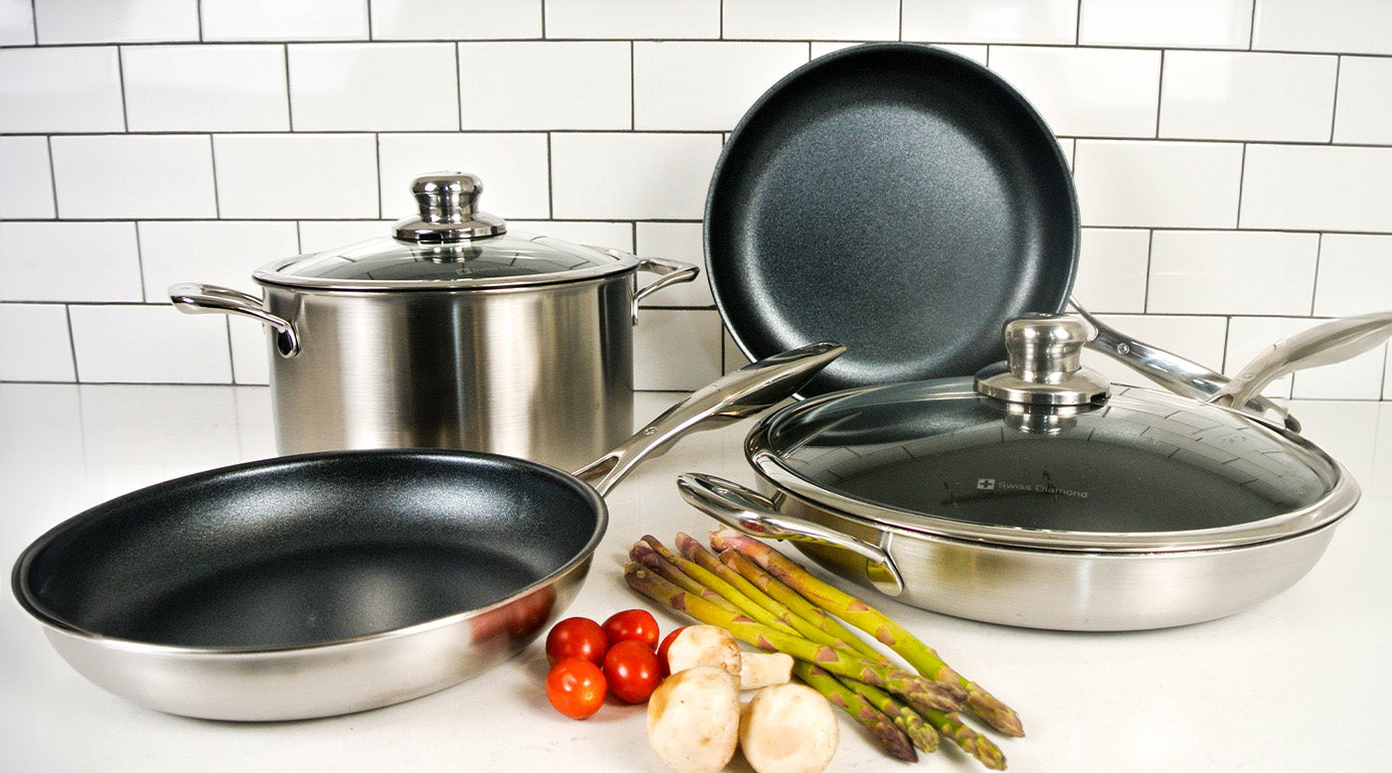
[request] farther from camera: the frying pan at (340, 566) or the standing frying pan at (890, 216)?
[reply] the standing frying pan
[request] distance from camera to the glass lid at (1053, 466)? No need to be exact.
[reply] 645 millimeters
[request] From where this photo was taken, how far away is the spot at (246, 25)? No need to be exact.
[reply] 1076 millimeters
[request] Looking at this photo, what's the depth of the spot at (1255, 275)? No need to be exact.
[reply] 1086 millimeters
